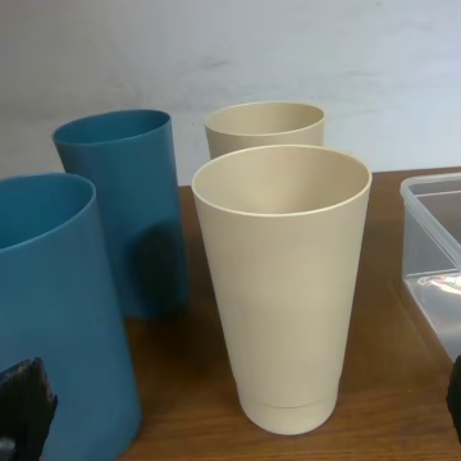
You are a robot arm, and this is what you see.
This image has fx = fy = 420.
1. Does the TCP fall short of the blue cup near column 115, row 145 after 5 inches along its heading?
yes
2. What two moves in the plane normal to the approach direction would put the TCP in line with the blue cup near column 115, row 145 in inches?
3.7 inches left and 0.0 inches up, then it's aligned.
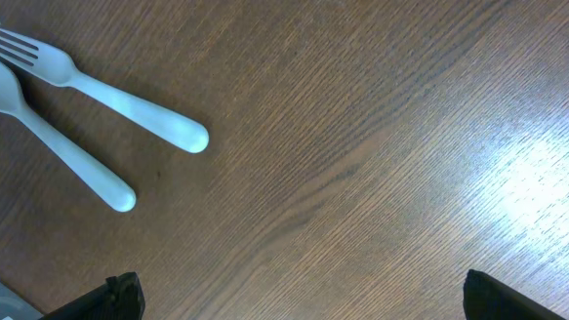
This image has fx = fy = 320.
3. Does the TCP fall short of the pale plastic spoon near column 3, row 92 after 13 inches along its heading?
no
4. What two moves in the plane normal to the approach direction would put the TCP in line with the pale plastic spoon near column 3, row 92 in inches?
8.4 inches left and 1.2 inches up, then it's aligned.
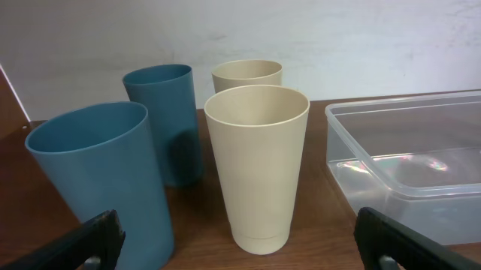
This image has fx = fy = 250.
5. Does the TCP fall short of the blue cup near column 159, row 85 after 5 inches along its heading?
yes
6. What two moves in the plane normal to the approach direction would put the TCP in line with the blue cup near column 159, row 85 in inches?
3.7 inches left and 0.0 inches up, then it's aligned.
